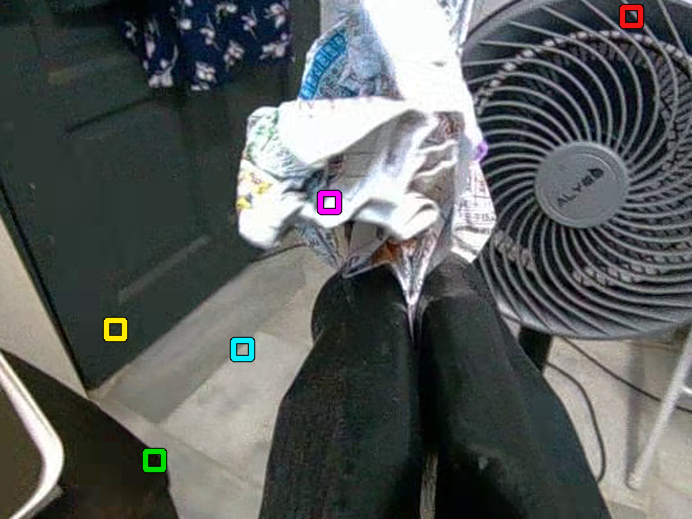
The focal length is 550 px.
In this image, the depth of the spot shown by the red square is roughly 13 inches.
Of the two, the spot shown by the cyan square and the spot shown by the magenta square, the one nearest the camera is the spot shown by the magenta square.
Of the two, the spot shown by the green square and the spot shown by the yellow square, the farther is the spot shown by the yellow square.
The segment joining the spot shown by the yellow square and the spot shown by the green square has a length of 24 inches.
